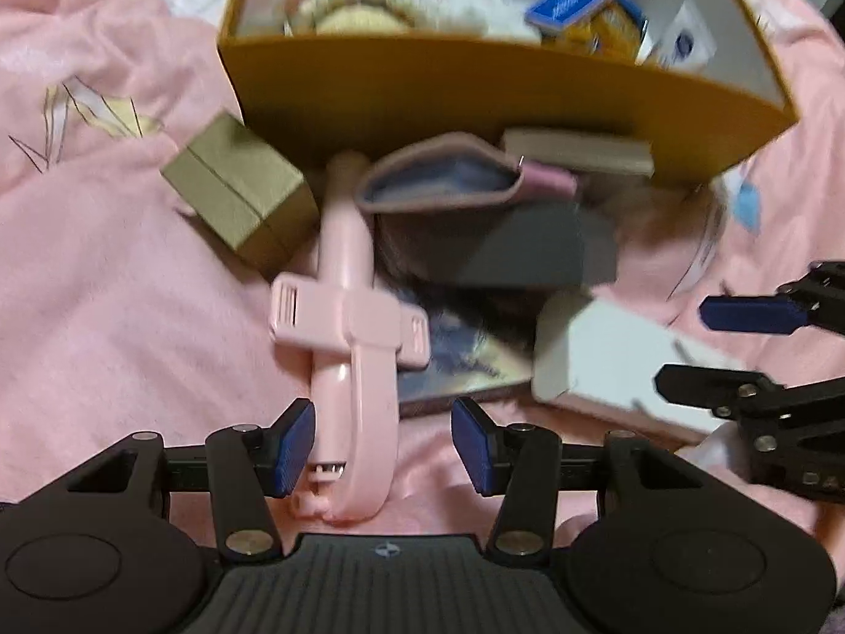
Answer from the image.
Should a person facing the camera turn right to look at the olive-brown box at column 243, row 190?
yes
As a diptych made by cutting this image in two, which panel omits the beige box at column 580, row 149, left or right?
left
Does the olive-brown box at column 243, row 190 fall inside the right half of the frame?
no
